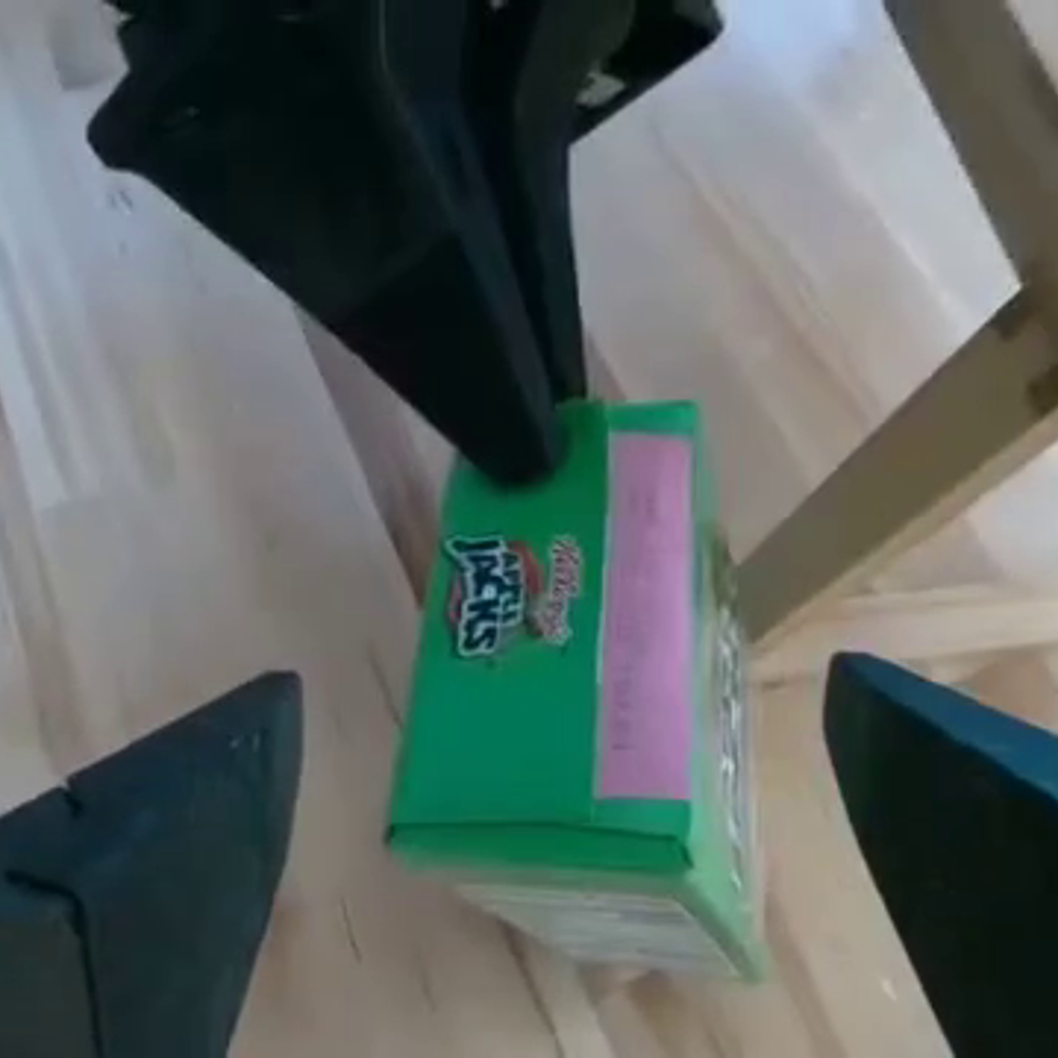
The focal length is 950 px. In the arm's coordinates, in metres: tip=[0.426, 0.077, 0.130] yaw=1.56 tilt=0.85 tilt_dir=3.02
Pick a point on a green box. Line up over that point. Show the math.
Green box: at (580, 662)
Going straight down, the gripper lands at: (545, 727)
Error right in the image ≈ 0.005 m
Error up in the image ≈ 0.009 m
Image right, in the arm's axes = (cos(yaw), sin(yaw)) = (cos(1.56), sin(1.56)) = (0.011, 1.000)
Image up, in the arm's axes = (-sin(yaw), cos(yaw)) = (-1.000, 0.011)
Move = error right × image right + error up × image up = 0.005 × (0.011, 1.000) + 0.009 × (-1.000, 0.011) = (-0.009, 0.005) m
Goal = tip + move = (0.426, 0.077) + (-0.009, 0.005) = (0.417, 0.082) m
Distance to move = √((-0.009)² + 0.005²) = 0.010 m
Lined up to begin with (within 0.02 m)? 0.010 < 0.02, so yes
